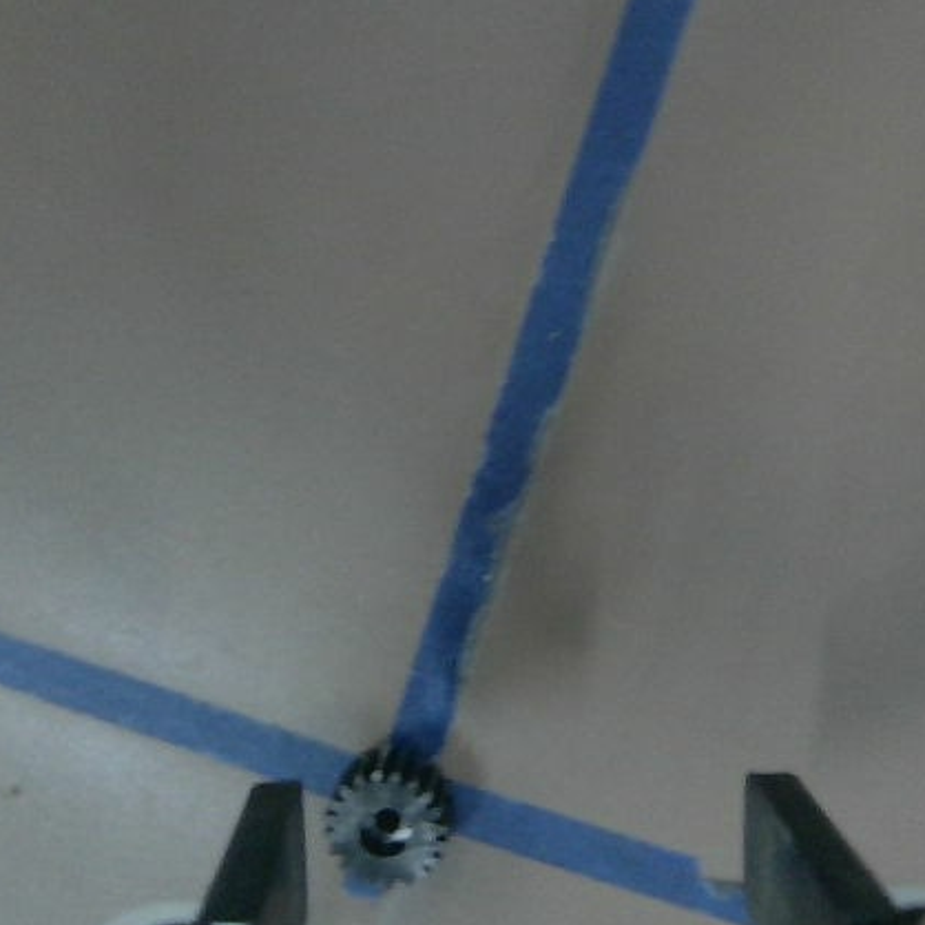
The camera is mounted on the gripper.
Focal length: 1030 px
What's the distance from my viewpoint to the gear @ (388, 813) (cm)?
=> 18.5 cm
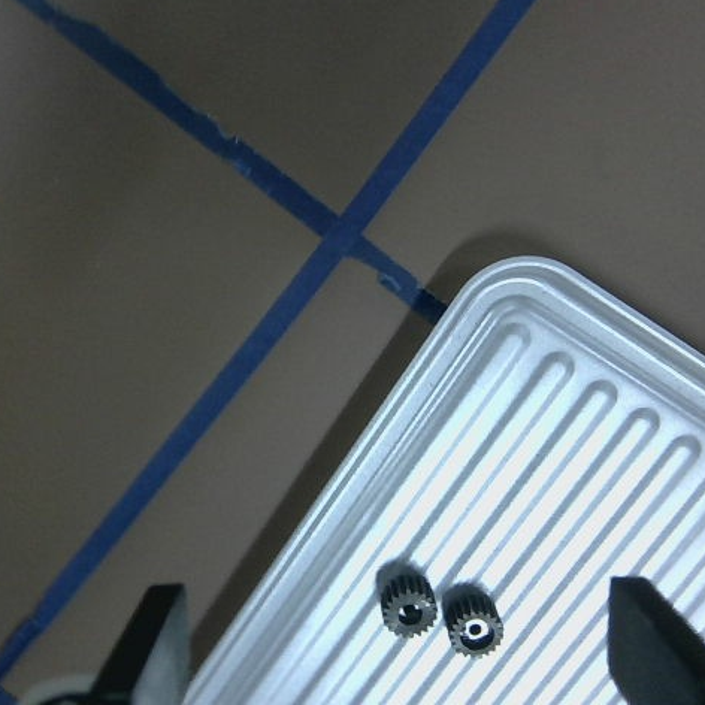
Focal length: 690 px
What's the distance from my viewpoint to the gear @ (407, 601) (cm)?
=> 26.6 cm
